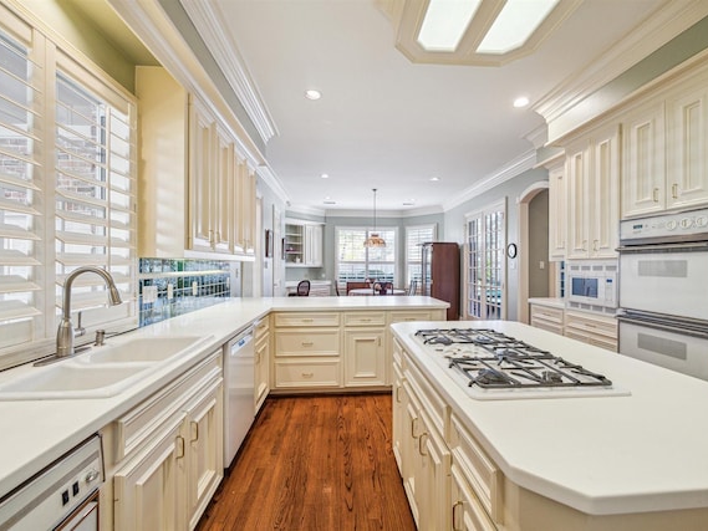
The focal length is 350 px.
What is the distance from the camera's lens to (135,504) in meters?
1.09

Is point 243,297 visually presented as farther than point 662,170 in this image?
Yes

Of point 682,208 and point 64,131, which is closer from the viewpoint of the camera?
point 64,131

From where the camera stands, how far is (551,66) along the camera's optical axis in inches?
99.2

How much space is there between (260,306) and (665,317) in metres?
2.99

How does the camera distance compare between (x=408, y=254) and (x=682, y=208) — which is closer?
(x=682, y=208)

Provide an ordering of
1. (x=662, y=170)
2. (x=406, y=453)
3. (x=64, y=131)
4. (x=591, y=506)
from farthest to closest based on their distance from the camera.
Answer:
(x=662, y=170) > (x=406, y=453) > (x=64, y=131) > (x=591, y=506)

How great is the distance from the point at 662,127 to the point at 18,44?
10.6 ft

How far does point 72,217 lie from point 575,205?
349 cm

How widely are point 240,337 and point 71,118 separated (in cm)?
142

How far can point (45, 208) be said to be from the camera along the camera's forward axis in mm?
1375

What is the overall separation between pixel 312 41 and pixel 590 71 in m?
2.04

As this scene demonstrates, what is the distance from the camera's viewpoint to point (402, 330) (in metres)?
1.98

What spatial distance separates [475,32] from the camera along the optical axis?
1.37 m

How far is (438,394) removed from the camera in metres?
1.18

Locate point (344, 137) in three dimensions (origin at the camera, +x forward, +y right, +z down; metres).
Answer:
(3.98, -0.11, -1.47)

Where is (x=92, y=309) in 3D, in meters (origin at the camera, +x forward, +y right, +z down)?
(1.67, -1.23, 0.21)

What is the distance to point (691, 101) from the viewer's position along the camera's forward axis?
6.30 ft

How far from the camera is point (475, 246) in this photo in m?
6.62

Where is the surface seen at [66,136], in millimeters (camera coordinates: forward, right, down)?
(1530, -1235, -557)

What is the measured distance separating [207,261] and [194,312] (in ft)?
1.91

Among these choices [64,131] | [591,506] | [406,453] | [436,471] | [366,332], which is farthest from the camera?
[366,332]

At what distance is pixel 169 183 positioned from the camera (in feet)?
6.54
